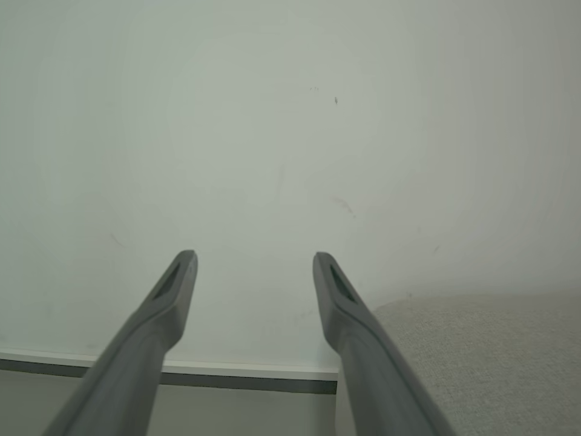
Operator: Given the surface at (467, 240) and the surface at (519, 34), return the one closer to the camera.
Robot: the surface at (519, 34)
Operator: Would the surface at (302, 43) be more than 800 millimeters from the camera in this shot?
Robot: no
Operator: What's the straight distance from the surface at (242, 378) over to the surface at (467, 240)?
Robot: about 531 millimeters
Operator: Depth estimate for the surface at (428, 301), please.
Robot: about 407 millimeters
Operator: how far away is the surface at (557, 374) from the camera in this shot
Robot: about 266 millimeters
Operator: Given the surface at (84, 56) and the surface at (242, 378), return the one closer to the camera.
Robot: the surface at (84, 56)
